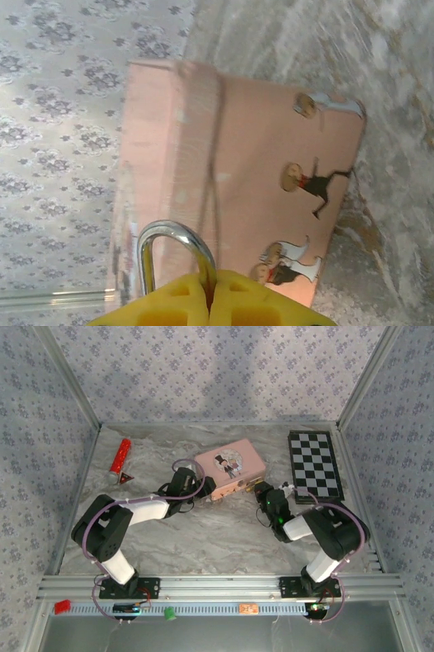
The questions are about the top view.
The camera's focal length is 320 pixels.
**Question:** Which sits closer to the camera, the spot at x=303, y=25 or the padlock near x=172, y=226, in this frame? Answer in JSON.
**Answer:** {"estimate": "padlock near x=172, y=226"}

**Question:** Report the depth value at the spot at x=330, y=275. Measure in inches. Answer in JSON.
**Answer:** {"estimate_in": 6.1}

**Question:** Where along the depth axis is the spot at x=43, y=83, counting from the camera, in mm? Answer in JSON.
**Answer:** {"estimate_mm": 453}

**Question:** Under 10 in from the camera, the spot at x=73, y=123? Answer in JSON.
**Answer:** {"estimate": false}

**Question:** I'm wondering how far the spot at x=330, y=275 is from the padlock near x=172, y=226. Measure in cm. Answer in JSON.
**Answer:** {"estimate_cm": 10.4}

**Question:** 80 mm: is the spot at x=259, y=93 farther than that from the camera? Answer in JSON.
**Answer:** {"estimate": true}

